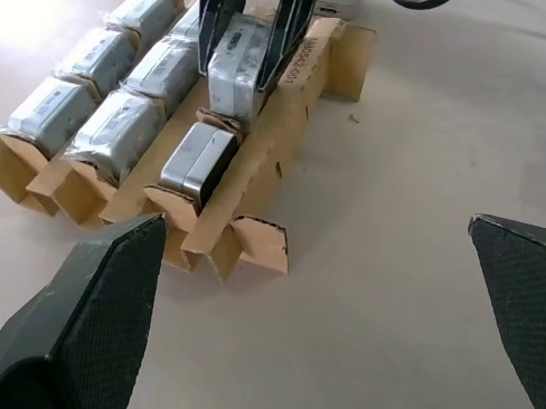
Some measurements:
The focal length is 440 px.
1. Depth to point [359, 210], please. In meters, please. Just the number.
0.227
2. Along the viewing direction, how far away is point [502, 335] in meters? Just the number.
0.090
3. Which would the camera see as farther away: point [382, 113] or point [294, 209]?
point [382, 113]
4. Compute the depth of point [490, 269] in camera coordinates. In meters, please. Just the number.
0.093
5. At what distance from the camera does point [524, 336] appear in meters? Just the number.
0.080
